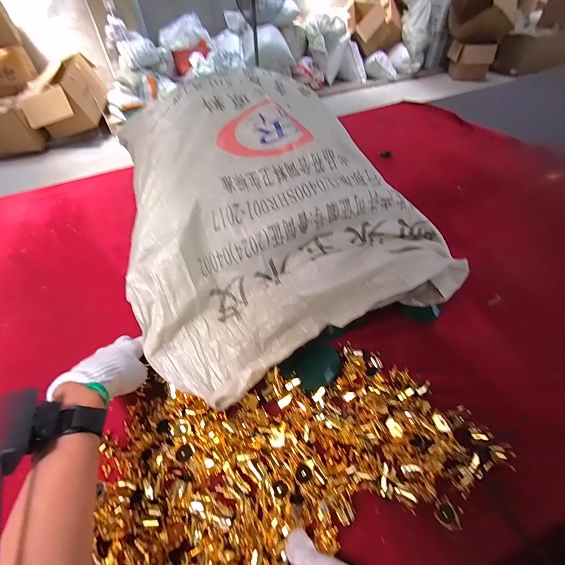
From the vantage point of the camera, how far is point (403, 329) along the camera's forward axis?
561 millimetres

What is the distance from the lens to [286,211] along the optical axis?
474mm

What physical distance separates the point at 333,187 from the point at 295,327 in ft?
0.778

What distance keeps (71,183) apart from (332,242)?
95.5cm

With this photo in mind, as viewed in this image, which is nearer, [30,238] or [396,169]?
[30,238]

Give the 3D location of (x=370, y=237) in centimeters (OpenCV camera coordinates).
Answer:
(15.7, -7.9, 52.7)

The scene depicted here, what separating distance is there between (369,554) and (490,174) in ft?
2.925

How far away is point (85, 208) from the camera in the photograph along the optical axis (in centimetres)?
88.5

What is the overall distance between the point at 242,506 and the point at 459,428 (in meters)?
0.299

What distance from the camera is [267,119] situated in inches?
21.31

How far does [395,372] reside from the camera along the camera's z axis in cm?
46.4

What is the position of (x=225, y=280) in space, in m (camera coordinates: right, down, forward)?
(-0.093, -0.003, 0.484)

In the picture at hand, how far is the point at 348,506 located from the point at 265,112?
621 mm

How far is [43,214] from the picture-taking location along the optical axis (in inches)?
34.42

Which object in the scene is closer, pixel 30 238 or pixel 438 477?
pixel 438 477

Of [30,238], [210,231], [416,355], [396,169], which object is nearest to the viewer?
[210,231]

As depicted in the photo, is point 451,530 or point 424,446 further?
point 424,446

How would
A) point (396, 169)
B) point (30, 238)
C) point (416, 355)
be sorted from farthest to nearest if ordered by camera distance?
point (396, 169)
point (30, 238)
point (416, 355)

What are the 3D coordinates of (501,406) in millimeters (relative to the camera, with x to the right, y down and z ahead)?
(343, 194, 467)

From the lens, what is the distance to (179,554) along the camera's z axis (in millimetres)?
333

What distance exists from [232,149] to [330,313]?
0.333 meters

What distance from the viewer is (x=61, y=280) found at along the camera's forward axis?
0.680 metres

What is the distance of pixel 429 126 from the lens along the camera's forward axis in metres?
1.065
